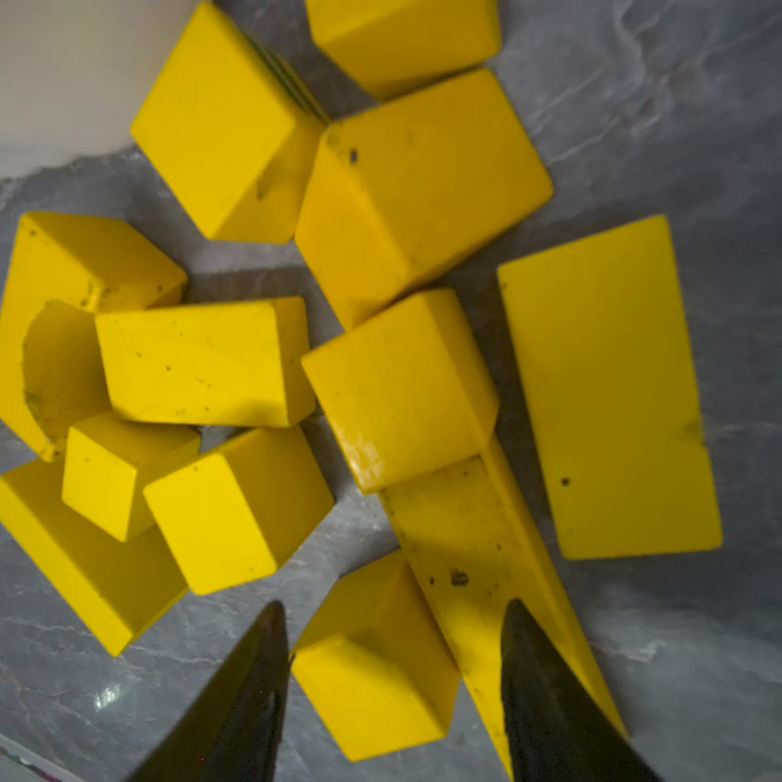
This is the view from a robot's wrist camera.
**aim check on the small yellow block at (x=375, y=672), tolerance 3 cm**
Yes

